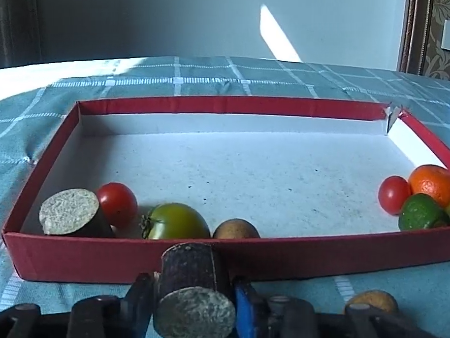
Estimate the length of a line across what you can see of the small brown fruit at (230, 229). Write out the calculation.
Physical size ≈ 2.1 cm
Edge pixels: (215, 229), (256, 229)
Size in pixels = 256 − 215 = 41 px
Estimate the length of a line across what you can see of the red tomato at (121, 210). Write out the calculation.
Physical size ≈ 2.8 cm
Edge pixels: (110, 182), (128, 227)
Size in pixels = √((128 − 110)² + (227 − 182)²) = 48 px
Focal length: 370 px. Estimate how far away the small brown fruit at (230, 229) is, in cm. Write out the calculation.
Depth = focal length × physical size ÷ size in pixels = 370 × 2.1 ÷ 41 = 19.0 cm
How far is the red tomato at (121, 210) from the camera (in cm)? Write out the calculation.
Depth = focal length × physical size ÷ size in pixels = 370 × 2.8 ÷ 48 = 21.6 cm
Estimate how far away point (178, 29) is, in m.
1.062
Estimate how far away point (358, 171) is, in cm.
28.2
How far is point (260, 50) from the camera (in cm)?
104.3
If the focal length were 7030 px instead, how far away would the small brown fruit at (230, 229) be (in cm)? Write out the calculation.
Depth = focal length × physical size ÷ size in pixels = 7030 × 2.1 ÷ 41 = 360.1 cm
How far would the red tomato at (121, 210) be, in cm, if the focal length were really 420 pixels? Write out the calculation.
Depth = focal length × physical size ÷ size in pixels = 420 × 2.8 ÷ 48 = 24.5 cm
